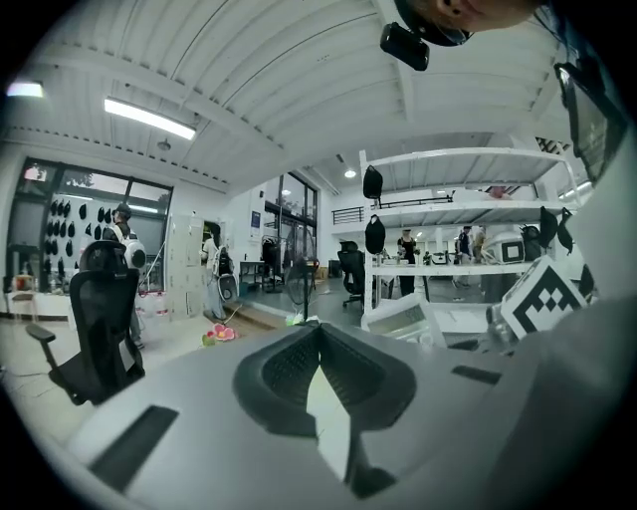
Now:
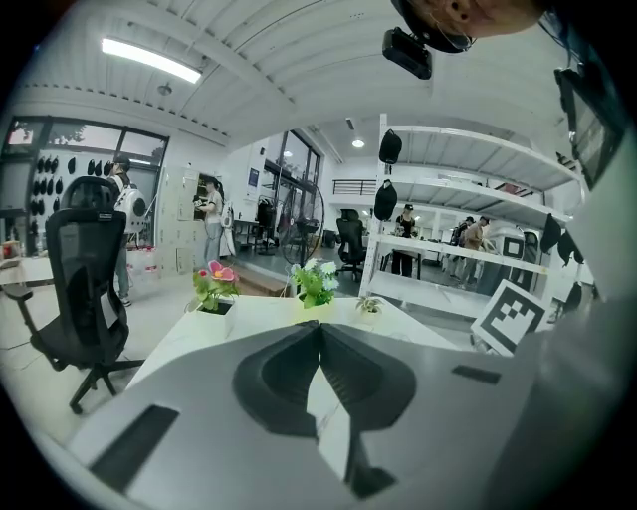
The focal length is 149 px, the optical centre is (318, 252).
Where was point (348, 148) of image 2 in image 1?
[342, 180]
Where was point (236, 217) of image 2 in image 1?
[242, 259]
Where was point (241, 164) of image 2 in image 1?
[242, 208]
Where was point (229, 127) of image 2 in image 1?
[227, 175]
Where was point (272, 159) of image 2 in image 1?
[271, 200]
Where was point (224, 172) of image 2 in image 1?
[227, 218]
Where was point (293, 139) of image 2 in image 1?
[289, 179]
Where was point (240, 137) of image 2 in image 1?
[239, 184]
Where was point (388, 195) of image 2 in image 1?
[376, 230]
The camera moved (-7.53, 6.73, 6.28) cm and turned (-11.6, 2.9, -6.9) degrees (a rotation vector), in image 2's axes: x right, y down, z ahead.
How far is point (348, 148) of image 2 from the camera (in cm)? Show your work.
Match in image 1: (342, 180)
Lens distortion: too large to triangulate
Depth by eye ≈ 622.9 cm
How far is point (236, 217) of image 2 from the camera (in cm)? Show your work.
Match in image 1: (242, 259)
Lens distortion: too large to triangulate
Depth by eye ≈ 328.3 cm
